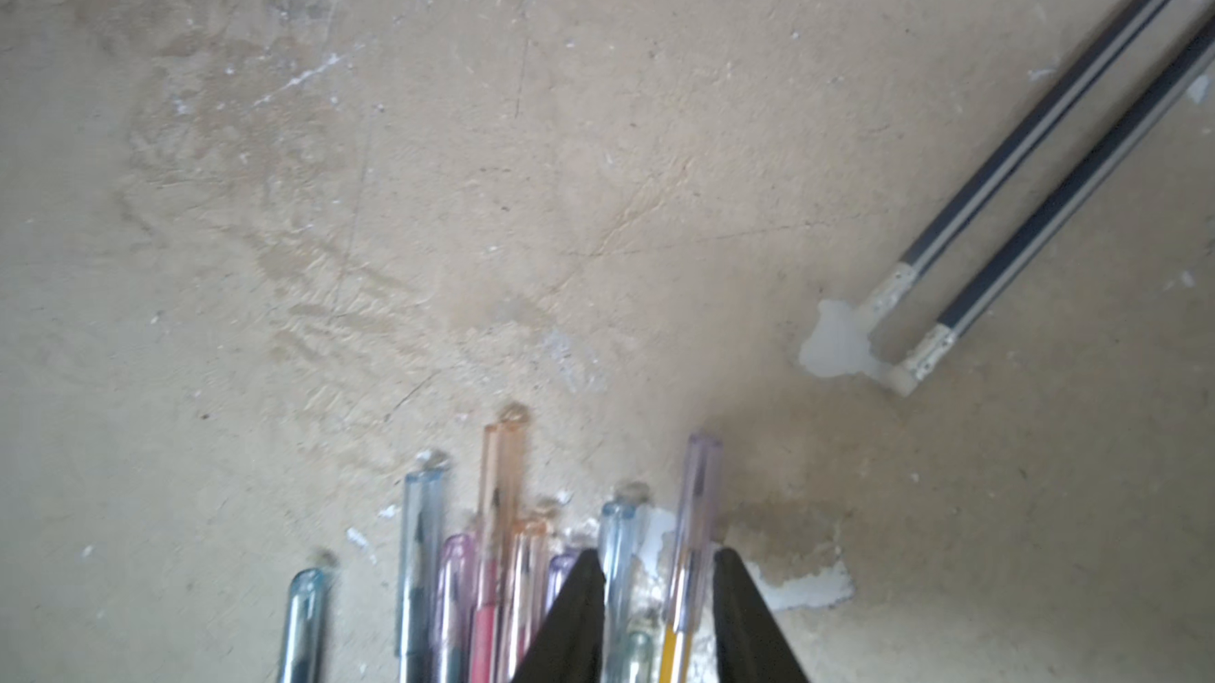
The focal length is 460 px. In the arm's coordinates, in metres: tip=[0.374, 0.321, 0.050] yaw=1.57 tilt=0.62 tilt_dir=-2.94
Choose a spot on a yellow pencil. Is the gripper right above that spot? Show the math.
Yellow pencil: pixel (670, 669)
Spot straight below the gripper: (674, 531)
Gap right in the picture ≈ -0.002 m
Gap up in the picture ≈ -0.035 m
Picture right, in the arm's axes = (cos(yaw), sin(yaw)) = (cos(1.57), sin(1.57)) = (0.001, 1.000)
Picture up, in the arm's axes = (-sin(yaw), cos(yaw)) = (-1.000, 0.001)
Move = gap right × picture right + gap up × picture up = -0.002 × (0.001, 1.000) + (-0.035) × (-1.000, 0.001) = (0.035, -0.002) m
Target = tip + move = (0.374, 0.321) + (0.035, -0.002) = (0.409, 0.319) m
Length of the move = √(0.035² + (-0.002)²) = 0.035 m
Lined up (within 0.02 m)? 0.035 ≥ 0.02, so no
